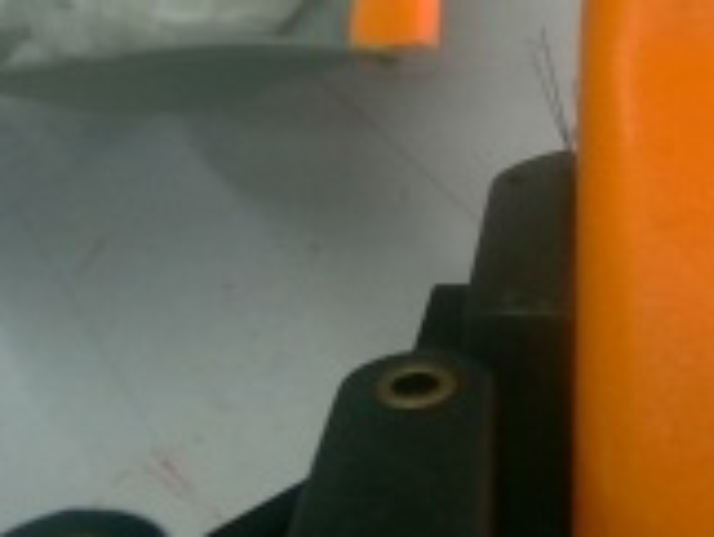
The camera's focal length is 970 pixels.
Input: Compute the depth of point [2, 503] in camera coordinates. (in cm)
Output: 25.3 cm
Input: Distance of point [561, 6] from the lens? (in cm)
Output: 28.2 cm
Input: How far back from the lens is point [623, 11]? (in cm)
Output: 8.3 cm
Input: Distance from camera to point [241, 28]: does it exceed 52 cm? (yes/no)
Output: no
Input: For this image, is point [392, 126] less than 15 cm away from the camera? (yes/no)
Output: no
